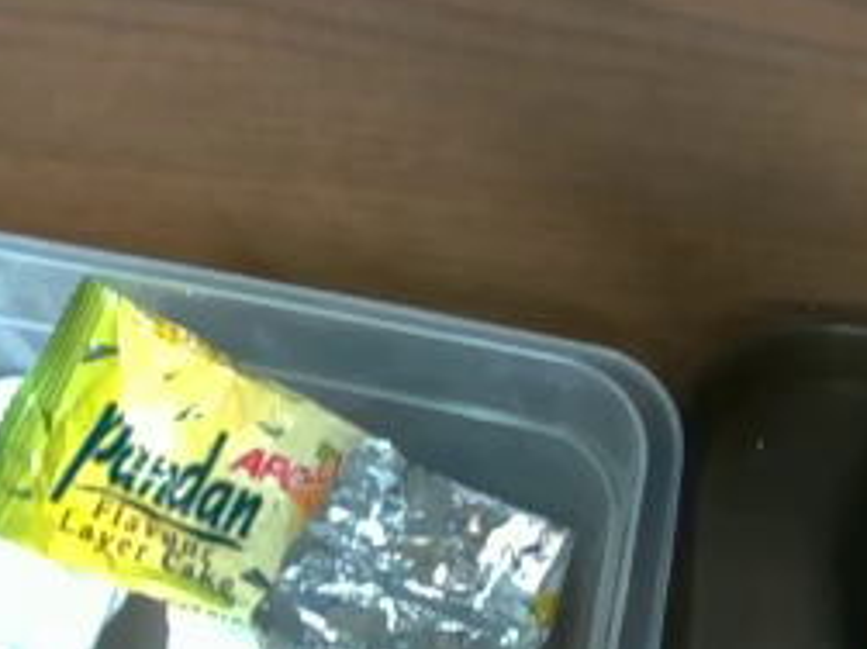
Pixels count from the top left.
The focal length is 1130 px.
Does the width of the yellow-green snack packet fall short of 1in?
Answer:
no
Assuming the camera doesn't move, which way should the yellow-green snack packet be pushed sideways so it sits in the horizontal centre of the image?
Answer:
right
